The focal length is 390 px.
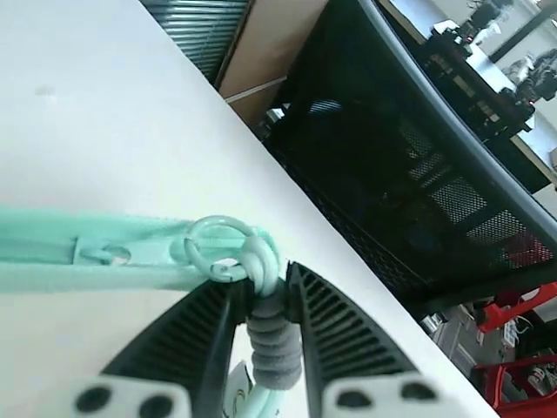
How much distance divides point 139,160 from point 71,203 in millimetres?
80

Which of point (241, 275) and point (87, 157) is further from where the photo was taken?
point (87, 157)

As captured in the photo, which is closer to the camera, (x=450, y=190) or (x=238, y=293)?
(x=238, y=293)

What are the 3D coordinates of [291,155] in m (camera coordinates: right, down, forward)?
(0.007, -0.087, 0.633)

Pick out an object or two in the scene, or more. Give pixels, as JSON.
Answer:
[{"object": "mint zipper", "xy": [35, 248]}, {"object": "pull cord", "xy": [274, 344]}, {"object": "ring", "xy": [218, 248]}, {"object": "slider", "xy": [105, 252]}]

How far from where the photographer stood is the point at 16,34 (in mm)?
380

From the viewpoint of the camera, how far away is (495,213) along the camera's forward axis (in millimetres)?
465

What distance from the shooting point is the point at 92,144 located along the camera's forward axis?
0.363m

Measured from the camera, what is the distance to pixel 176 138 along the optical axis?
0.423 metres

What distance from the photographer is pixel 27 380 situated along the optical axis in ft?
0.806

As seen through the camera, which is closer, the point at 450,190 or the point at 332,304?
the point at 332,304

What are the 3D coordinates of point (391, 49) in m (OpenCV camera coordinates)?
(0.107, -0.166, 0.408)

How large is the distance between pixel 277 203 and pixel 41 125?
24.1 cm

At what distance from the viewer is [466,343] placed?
63.19 inches

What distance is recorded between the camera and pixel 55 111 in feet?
1.180

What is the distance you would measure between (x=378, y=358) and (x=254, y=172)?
38.6cm

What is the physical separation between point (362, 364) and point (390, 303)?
407 mm

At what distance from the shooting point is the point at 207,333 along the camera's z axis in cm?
9.6
